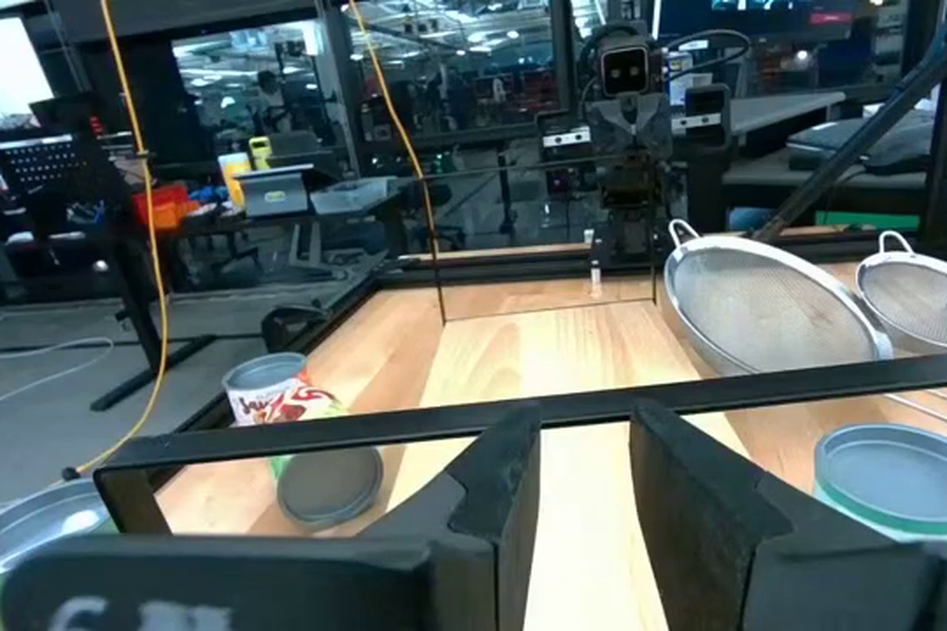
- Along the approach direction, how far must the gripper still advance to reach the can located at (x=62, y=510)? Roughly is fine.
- Looks like 12 centimeters.
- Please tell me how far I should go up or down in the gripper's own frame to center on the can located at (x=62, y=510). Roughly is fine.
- You'd move 12 centimeters down.
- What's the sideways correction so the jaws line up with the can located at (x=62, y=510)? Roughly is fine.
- My estimate is 23 centimeters to the left.
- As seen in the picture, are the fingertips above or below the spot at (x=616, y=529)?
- In the picture, the fingertips are above the spot at (x=616, y=529).
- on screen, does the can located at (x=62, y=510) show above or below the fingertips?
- In the 2D image, the can located at (x=62, y=510) is below the fingertips.
